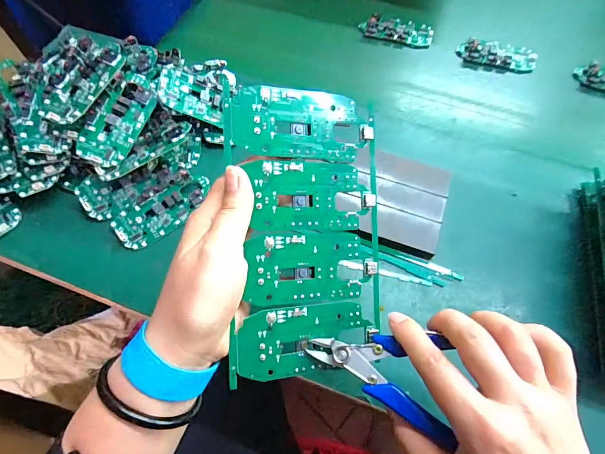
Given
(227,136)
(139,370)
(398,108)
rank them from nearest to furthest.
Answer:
(139,370) → (227,136) → (398,108)

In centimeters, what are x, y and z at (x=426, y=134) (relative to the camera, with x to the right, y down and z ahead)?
(13.7, -10.2, 39.7)

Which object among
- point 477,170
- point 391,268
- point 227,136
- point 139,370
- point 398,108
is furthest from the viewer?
point 398,108

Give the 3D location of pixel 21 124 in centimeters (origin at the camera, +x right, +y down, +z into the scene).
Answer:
(-25.8, -9.4, 33.0)

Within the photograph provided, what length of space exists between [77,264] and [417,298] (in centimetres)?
31.5

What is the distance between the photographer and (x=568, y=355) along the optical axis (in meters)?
0.202

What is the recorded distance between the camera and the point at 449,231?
34.7cm

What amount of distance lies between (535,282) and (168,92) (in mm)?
395

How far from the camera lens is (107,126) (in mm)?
341

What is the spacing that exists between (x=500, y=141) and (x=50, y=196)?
1.578 feet

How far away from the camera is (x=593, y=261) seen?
332 millimetres

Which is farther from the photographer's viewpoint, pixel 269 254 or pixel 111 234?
pixel 111 234

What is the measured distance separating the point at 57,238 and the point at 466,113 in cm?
45.8

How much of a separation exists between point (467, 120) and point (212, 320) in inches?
14.66

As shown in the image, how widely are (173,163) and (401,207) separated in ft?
0.773

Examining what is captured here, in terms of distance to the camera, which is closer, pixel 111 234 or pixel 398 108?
pixel 111 234

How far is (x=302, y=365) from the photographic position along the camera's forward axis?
0.240 m

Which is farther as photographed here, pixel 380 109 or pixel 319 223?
pixel 380 109

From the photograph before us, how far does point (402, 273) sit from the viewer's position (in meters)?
0.336

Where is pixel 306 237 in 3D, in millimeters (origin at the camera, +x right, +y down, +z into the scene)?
(3, 7, 242)

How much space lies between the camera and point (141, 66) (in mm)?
368

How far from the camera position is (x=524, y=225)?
0.359m

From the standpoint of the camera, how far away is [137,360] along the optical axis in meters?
0.193
